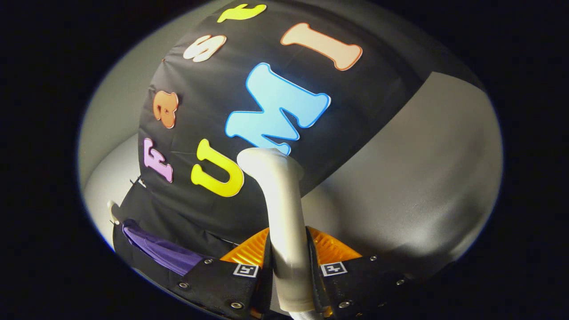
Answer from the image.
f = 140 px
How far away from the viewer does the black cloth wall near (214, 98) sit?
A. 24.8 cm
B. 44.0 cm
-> B
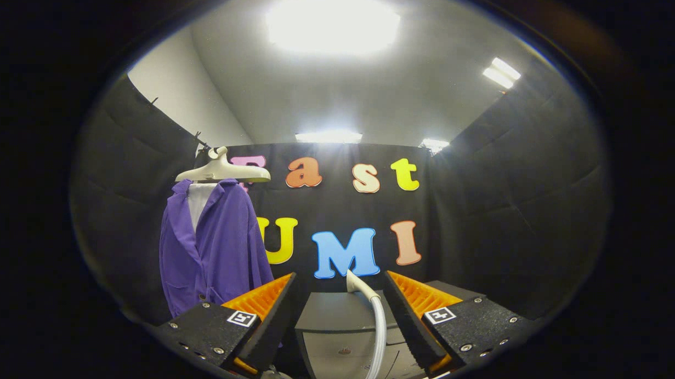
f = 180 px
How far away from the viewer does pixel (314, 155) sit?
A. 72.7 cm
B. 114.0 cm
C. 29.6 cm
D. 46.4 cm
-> B
